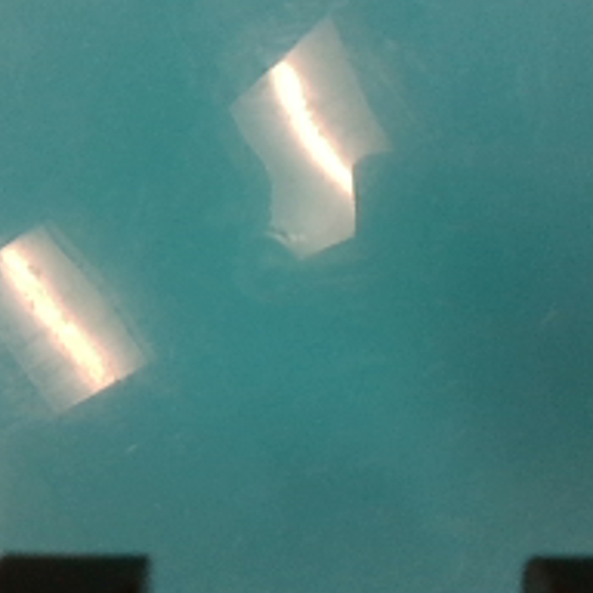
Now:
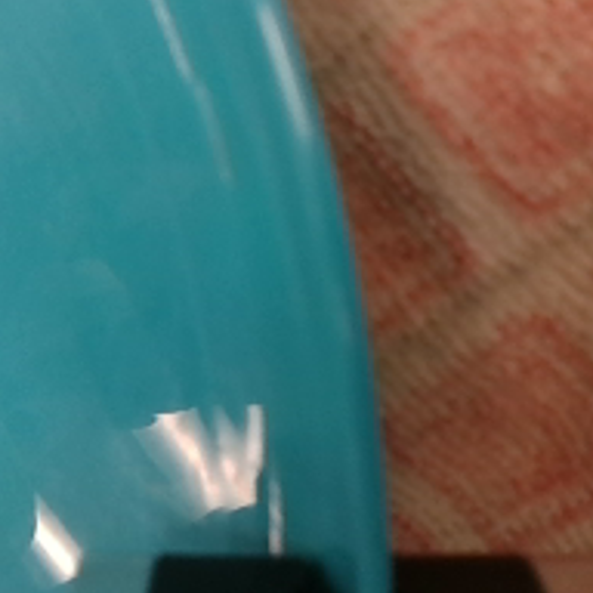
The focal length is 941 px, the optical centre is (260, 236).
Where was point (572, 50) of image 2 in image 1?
out of view
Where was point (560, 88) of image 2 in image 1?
out of view
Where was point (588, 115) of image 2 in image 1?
out of view
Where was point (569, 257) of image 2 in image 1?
out of view
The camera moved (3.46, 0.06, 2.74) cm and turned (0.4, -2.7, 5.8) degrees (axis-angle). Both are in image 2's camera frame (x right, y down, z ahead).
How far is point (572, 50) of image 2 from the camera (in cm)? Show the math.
Same point in image 1: out of view, so can't triangulate
Estimated depth ≈ 6.7 cm
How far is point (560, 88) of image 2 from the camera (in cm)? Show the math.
Same point in image 1: out of view, so can't triangulate
Estimated depth ≈ 6.8 cm
